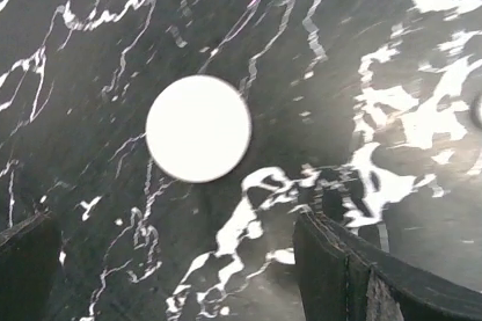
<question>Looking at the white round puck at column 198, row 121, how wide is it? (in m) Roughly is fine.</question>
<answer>Roughly 0.05 metres</answer>
